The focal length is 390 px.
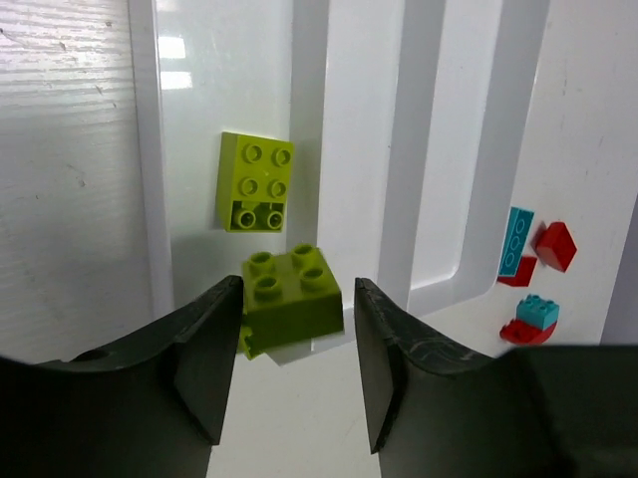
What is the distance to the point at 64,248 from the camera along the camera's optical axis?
172 mm

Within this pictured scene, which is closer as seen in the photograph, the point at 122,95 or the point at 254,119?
the point at 122,95

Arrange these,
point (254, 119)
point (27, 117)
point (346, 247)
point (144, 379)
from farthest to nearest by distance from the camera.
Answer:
point (346, 247), point (254, 119), point (27, 117), point (144, 379)

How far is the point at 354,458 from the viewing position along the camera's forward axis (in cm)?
34.4

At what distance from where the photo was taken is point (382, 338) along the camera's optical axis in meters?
0.089

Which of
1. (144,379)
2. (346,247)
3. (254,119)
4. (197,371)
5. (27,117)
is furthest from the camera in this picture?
(346,247)

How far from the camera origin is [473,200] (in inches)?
12.99

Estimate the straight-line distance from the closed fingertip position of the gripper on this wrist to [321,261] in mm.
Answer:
15

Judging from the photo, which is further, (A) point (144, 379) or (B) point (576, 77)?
(B) point (576, 77)

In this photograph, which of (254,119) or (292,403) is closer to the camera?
(254,119)

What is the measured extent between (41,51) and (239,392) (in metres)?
0.207

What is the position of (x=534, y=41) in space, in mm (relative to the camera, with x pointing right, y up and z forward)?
(161, 145, 278)

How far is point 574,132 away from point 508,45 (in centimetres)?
18.3

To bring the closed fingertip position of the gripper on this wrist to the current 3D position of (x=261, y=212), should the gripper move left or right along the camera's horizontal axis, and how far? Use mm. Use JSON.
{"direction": "left", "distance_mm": 20}

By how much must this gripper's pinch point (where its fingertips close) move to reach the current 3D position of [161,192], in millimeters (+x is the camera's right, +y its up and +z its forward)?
(-58, 38, 15)

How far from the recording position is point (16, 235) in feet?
0.528

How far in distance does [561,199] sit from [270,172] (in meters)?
0.388

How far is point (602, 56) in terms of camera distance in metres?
0.400

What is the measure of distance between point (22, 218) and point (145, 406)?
138 mm

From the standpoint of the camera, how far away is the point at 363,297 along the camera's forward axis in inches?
4.87

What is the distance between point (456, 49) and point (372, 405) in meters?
0.261

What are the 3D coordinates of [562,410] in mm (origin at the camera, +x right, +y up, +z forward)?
(21, -14, 32)

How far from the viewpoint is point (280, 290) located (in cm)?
14.4

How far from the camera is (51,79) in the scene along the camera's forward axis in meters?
0.153

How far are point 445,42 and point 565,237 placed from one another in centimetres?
27.1

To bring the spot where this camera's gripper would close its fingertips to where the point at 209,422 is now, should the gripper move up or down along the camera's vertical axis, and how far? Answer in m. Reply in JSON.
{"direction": "down", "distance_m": 0.032}

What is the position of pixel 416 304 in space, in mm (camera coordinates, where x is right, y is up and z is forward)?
(82, -48, 305)
